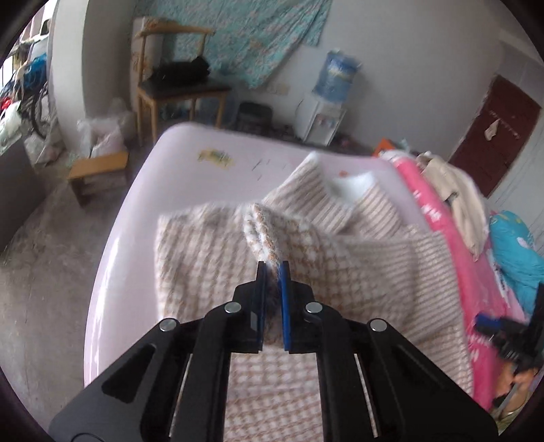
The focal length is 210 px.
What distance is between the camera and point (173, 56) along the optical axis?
39.49 inches

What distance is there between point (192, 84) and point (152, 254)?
90.7cm

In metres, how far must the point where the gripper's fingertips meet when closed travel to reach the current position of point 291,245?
0.028

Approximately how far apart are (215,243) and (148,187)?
16.9cm

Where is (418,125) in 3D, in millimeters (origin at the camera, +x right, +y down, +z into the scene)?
(1502, -950, 1631)

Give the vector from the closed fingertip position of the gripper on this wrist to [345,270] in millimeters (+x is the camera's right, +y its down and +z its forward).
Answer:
(62, 11, 37)

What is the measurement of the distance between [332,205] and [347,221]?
0.101 ft

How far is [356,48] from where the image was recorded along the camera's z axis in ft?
3.642

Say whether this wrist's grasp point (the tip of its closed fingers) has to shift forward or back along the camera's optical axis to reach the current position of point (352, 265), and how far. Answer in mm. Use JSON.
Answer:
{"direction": "forward", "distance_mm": 45}

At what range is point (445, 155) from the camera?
194.2 cm

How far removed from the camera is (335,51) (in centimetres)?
105.9

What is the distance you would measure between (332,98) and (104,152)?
1483 millimetres

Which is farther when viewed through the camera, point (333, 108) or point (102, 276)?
point (333, 108)

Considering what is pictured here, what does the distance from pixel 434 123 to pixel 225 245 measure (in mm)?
2508

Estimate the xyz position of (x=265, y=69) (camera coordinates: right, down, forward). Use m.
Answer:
(-0.056, -1.049, 1.221)

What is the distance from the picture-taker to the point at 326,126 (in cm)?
145.2

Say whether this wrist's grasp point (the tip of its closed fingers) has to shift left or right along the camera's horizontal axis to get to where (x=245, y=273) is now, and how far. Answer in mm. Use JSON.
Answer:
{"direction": "left", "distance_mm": 23}

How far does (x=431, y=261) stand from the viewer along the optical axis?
10.53 inches

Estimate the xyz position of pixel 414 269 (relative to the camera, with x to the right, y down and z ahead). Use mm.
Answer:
(205, 75, 247)

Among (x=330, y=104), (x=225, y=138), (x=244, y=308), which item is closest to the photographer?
(x=244, y=308)

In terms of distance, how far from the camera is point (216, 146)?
36.9 centimetres

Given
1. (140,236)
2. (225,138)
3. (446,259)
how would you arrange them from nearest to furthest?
(140,236)
(446,259)
(225,138)

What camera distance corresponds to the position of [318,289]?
146 millimetres

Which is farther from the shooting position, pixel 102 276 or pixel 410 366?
pixel 102 276

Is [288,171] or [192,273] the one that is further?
[288,171]

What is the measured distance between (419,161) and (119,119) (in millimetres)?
1467

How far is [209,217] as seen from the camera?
19.2cm
